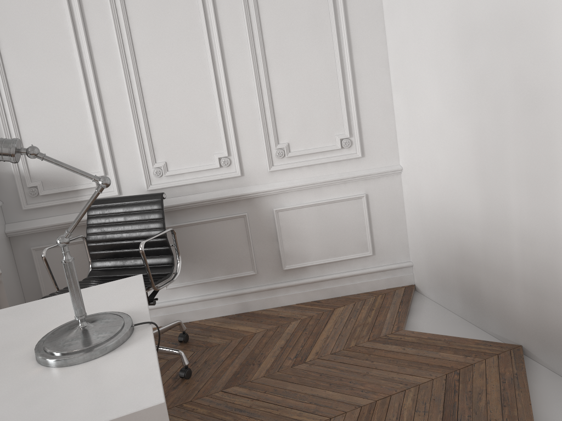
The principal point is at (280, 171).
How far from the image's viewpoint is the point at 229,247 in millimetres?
3074

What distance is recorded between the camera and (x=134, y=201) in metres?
2.66

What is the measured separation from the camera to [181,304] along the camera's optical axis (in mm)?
3096

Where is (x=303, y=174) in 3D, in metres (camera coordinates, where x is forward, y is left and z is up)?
(3.03, -0.14, -0.02)

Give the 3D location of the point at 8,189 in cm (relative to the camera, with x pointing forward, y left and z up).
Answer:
(294, 165, -11)

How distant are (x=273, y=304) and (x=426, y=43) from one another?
183cm

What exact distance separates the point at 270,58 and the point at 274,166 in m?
0.65

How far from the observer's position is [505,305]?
2397 millimetres

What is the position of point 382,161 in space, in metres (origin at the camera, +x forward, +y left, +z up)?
(3.05, -0.64, 0.06)

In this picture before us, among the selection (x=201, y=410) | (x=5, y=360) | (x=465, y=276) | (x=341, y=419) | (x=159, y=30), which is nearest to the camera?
(x=5, y=360)

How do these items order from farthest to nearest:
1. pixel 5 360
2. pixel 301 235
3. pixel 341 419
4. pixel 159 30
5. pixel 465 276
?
pixel 301 235, pixel 159 30, pixel 465 276, pixel 341 419, pixel 5 360

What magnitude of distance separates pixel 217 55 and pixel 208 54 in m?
0.05

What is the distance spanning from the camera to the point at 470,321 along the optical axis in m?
2.69

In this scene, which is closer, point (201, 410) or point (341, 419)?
point (341, 419)

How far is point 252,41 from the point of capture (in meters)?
2.88

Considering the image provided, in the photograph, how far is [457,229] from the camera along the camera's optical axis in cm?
264

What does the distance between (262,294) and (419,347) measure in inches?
42.0

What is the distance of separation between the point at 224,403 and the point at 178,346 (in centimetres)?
67

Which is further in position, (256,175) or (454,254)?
(256,175)

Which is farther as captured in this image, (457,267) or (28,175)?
(28,175)

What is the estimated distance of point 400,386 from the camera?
217 cm

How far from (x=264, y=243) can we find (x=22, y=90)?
1709 millimetres

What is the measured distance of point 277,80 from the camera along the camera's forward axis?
2.93m
